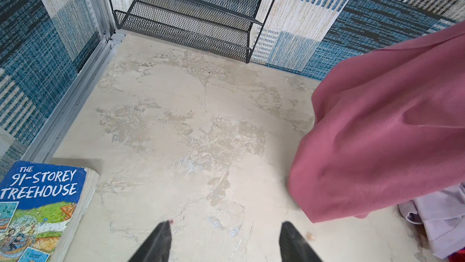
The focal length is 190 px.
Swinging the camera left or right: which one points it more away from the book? right
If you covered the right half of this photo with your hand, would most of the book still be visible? yes
